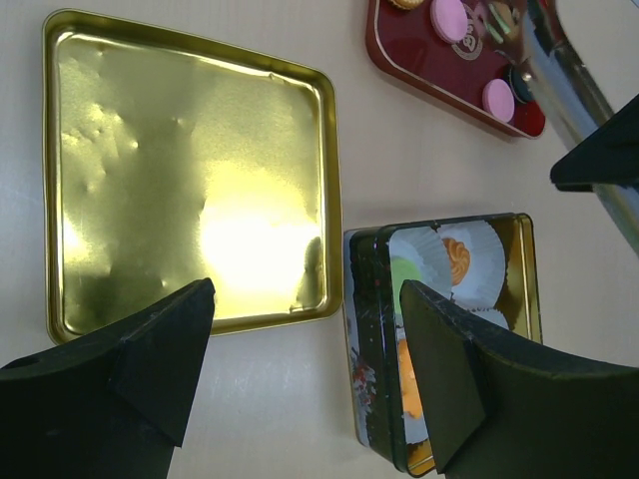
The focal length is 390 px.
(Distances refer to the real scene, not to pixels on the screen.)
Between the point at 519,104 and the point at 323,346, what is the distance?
0.327m

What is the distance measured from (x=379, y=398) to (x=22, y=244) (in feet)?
0.744

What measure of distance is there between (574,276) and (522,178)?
0.155 meters

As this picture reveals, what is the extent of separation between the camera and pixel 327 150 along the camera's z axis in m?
0.285

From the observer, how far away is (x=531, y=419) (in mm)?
59

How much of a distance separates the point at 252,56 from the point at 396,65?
11.7 centimetres

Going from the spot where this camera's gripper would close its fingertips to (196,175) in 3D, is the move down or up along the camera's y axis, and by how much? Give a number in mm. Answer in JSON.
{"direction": "up", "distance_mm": 59}

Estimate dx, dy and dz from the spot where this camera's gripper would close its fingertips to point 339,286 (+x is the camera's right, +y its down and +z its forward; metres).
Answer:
(0.019, 0.014, 0.130)

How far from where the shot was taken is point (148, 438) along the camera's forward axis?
0.094m

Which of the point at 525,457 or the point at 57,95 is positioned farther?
the point at 57,95

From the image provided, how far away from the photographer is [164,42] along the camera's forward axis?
227 mm

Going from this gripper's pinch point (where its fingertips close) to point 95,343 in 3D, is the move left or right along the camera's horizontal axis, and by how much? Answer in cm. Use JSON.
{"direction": "left", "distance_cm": 4.5}

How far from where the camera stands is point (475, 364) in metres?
0.080

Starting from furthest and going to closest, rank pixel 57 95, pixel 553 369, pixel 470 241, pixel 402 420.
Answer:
pixel 470 241
pixel 402 420
pixel 57 95
pixel 553 369

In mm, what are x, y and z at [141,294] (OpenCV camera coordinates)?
(-102, 28, 220)

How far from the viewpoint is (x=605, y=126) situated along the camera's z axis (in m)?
0.241

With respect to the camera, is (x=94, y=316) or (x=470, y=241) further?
(x=470, y=241)

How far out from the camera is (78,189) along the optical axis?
0.205 metres

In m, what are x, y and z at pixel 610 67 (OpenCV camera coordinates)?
(0.402, -0.248, 0.539)

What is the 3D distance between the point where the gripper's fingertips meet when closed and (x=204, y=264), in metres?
0.111

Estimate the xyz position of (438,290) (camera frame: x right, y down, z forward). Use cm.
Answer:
(9.4, 3.7, 31.4)

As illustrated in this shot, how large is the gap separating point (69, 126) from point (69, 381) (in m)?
0.186

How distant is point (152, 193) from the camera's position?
0.736 feet

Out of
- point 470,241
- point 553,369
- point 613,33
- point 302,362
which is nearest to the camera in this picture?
point 553,369

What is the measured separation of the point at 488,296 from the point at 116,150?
31.7 cm

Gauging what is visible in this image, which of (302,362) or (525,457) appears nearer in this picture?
(525,457)

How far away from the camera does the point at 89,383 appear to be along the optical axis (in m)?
0.071
